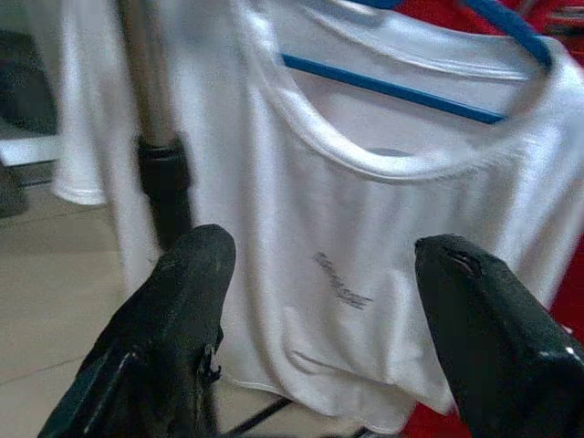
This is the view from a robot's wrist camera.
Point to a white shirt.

365,210

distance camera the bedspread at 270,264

The camera can't see the bedspread from here.

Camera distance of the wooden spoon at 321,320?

This image doesn't seem to have a wooden spoon in it.

